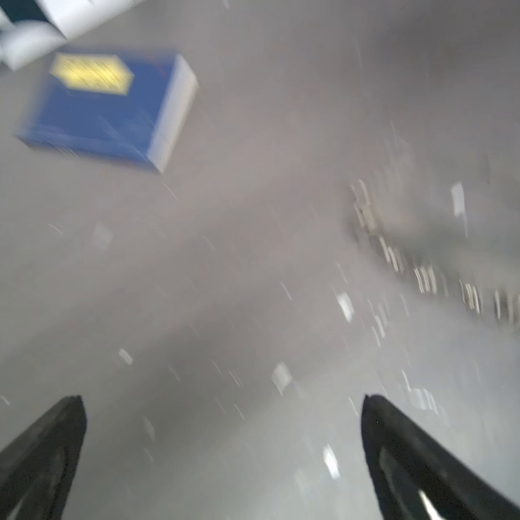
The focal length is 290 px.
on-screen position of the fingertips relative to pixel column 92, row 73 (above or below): below
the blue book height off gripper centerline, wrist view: up 3.1 inches
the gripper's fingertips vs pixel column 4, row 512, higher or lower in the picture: higher
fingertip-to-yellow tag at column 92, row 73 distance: 16.2 inches
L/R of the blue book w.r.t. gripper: left
